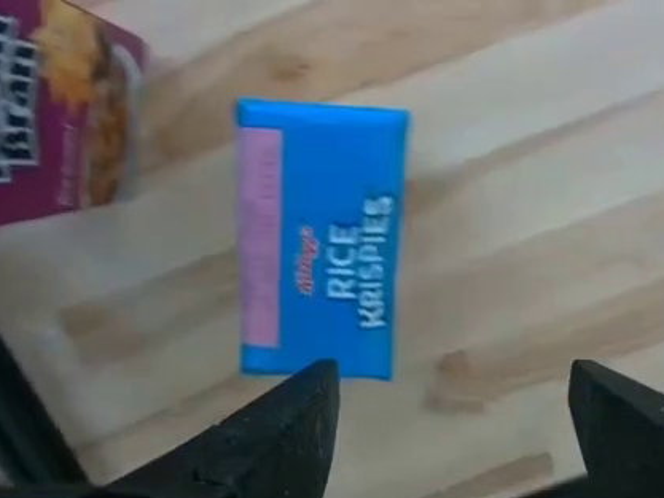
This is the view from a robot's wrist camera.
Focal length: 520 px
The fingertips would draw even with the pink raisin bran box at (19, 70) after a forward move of 6.8 cm.
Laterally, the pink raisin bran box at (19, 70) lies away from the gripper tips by 12.6 cm left.
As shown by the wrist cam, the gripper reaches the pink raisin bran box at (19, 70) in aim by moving up.
